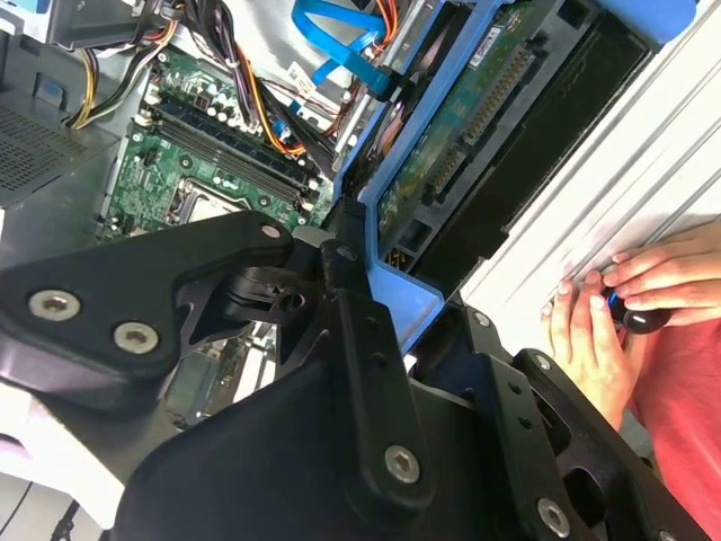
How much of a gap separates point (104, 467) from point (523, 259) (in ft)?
1.494

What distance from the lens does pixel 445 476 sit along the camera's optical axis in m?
0.076

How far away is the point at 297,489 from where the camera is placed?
0.207 feet

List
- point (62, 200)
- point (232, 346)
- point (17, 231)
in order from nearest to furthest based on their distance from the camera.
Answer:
1. point (17, 231)
2. point (62, 200)
3. point (232, 346)

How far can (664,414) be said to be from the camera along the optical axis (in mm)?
605

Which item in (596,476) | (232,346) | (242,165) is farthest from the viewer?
(232,346)

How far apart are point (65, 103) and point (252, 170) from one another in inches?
6.58

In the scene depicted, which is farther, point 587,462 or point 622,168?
point 622,168

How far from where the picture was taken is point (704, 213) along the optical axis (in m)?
0.433

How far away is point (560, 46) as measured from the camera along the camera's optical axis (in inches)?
3.83

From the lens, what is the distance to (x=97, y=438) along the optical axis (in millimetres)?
63

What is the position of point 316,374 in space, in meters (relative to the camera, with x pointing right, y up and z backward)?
(-0.008, -0.020, -0.084)

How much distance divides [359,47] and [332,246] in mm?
233

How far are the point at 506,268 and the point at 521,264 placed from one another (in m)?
0.015

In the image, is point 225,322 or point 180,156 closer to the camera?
point 225,322

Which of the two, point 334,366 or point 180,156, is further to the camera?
point 180,156

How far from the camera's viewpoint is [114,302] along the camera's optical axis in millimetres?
72

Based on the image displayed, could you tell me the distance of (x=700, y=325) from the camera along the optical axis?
59.7cm

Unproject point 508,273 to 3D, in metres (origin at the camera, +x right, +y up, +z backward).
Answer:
(0.159, -0.007, -0.474)

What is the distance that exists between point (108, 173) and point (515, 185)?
403 mm

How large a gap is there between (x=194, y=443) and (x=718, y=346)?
0.718 meters

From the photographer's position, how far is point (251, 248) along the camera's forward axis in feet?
0.335

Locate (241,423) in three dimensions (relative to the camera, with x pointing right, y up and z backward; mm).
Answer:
(-18, -24, -69)
